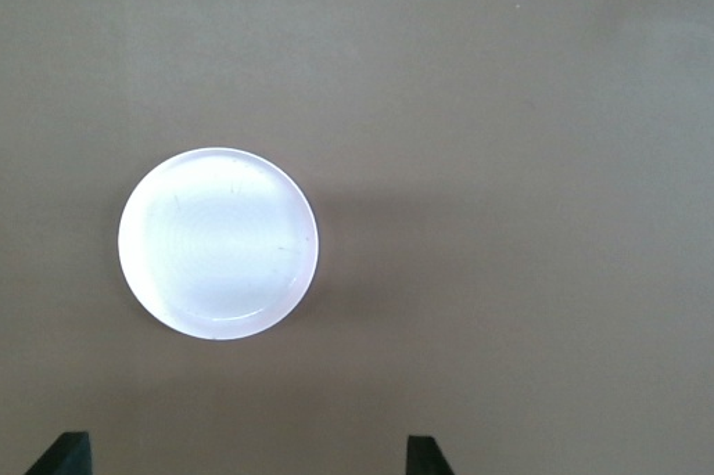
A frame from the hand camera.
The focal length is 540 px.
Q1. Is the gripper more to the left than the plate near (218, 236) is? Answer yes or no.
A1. No.

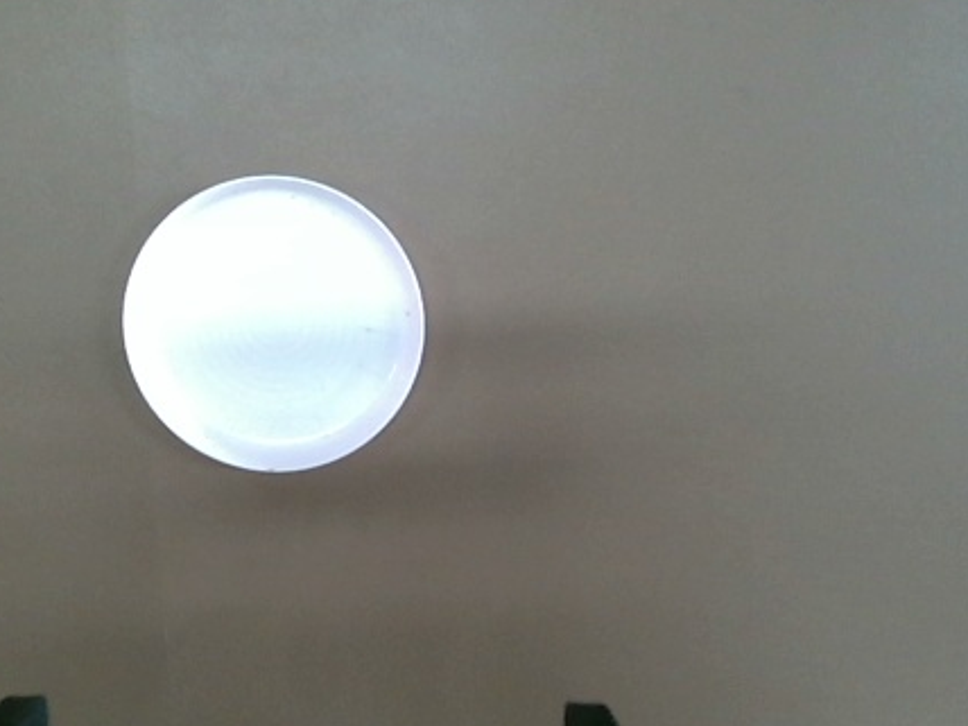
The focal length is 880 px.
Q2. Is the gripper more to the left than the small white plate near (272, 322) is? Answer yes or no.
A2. No.

